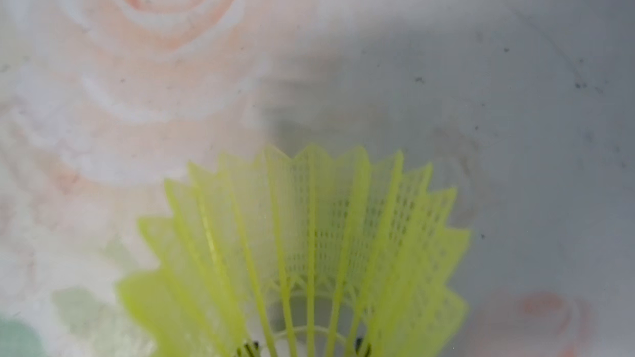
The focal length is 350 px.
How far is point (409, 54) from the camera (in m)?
0.10
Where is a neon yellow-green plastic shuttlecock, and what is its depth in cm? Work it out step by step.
Pixel: (337, 327)
Edge pixels: (122, 301), (463, 301)
Span in the image = 463 - 122 = 341 px
Actual span ≈ 10.3 cm
Distance from the camera = focal length · actual span / span in the image = 350 · 10.3 / 341 = 10.6 cm
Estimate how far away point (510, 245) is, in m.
0.10
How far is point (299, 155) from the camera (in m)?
0.10
